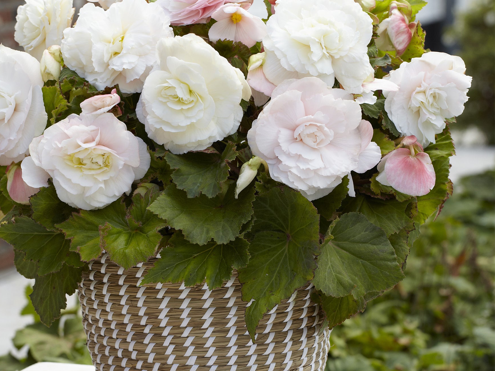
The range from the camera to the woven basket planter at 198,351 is 4.1ft.
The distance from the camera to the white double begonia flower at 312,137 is 3.8ft.
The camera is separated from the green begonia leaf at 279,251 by 4.0ft.
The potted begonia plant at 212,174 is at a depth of 3.9ft.
